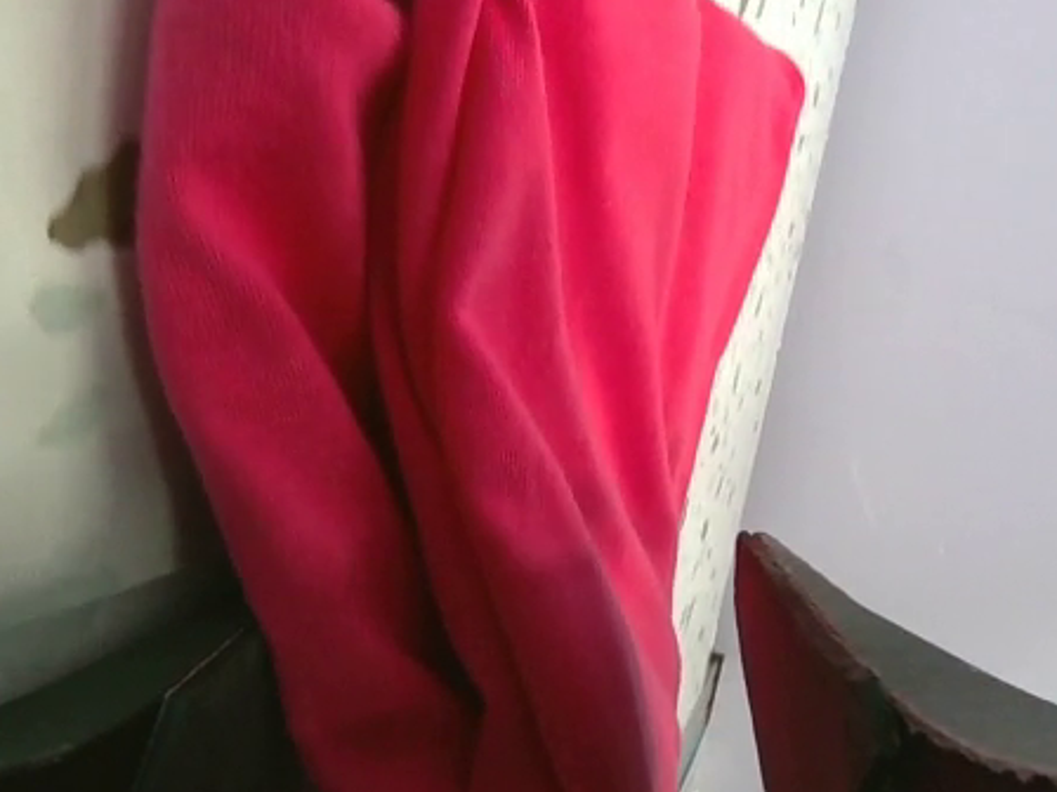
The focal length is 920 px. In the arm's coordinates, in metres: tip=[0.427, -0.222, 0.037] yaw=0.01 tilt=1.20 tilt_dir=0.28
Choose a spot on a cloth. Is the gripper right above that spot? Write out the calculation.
Cloth: pixel (465, 147)
Where the gripper would land: (374, 498)
Offset right in the picture ≈ -0.010 m, ignoring height (the point only appears right of the landing spot because of the viewpoint)
Offset up in the picture ≈ 0.068 m
Picture right, in the arm's axes = (cos(yaw), sin(yaw)) = (cos(0.01), sin(0.01)) = (1.000, 0.010)
Picture up, in the arm's axes = (-sin(yaw), cos(yaw)) = (-0.010, 1.000)
Move = offset right × picture right + offset up × picture up = -0.010 × (1.000, 0.010) + 0.068 × (-0.010, 1.000) = (-0.011, 0.068) m
Goal = tip + move = (0.427, -0.222) + (-0.011, 0.068) = (0.416, -0.154) m
Length of the move = √((-0.011)² + 0.068²) = 0.069 m
Lined up (within 0.02 m)? 0.069 ≥ 0.02, so no
